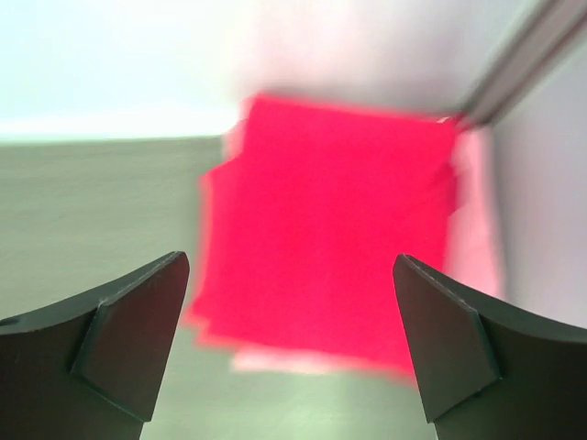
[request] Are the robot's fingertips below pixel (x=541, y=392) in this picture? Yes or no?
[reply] No.
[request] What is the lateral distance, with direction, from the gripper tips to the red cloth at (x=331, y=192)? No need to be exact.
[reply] About 4cm to the right, I think.
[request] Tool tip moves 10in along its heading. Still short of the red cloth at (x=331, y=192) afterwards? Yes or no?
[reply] No
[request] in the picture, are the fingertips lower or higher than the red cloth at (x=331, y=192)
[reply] The fingertips are lower in the picture.
